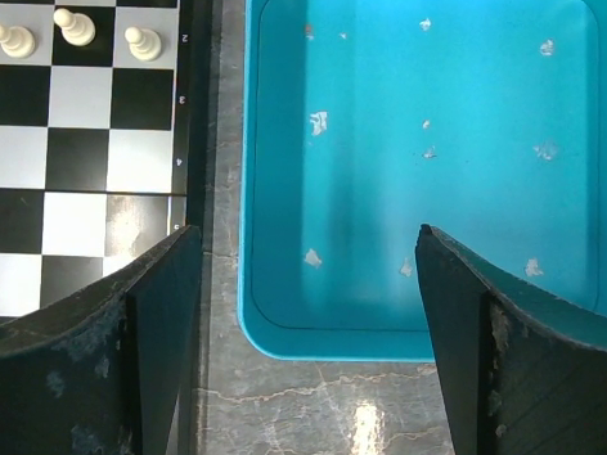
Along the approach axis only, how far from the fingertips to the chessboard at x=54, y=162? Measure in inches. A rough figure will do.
3 inches
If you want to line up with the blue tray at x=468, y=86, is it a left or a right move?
Right
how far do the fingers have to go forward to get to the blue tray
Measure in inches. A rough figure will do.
5 inches
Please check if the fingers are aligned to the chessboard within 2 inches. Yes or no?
No
